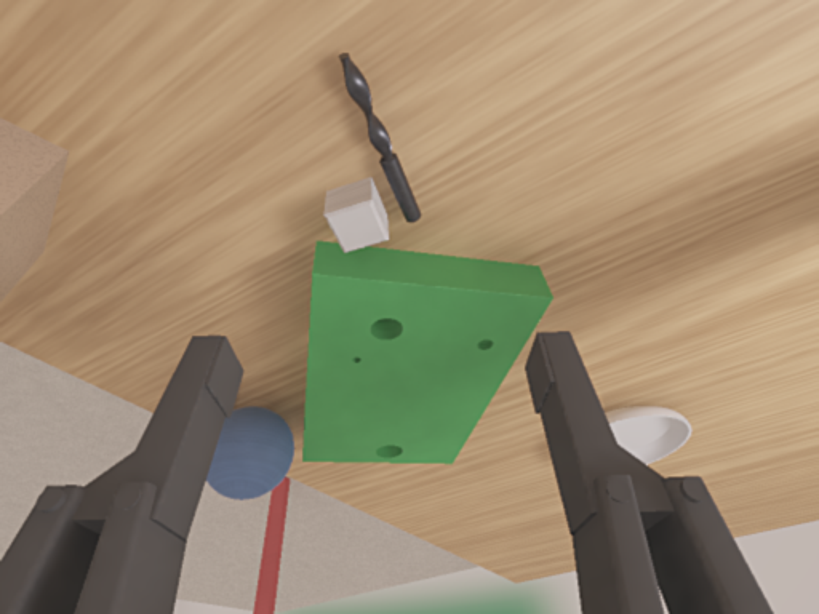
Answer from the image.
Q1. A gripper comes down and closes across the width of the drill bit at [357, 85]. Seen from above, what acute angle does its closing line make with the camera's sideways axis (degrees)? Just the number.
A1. 16

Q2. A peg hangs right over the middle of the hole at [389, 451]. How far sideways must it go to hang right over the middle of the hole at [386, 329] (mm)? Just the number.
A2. 152

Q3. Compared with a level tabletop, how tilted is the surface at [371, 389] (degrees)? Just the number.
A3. 0

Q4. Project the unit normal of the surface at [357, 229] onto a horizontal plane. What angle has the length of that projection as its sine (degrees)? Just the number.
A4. 0

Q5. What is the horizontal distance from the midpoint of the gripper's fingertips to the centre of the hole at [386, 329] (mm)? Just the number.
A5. 87

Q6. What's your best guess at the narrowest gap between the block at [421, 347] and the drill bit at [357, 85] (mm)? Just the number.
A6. 22

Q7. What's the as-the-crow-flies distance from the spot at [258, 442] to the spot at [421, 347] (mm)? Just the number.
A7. 138

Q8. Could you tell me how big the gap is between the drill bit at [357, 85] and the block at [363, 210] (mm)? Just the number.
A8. 7

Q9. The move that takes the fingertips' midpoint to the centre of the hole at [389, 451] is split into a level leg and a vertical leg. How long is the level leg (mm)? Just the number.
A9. 239

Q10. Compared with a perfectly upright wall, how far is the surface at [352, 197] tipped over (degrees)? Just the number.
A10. 1

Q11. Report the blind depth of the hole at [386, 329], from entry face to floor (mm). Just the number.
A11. 15

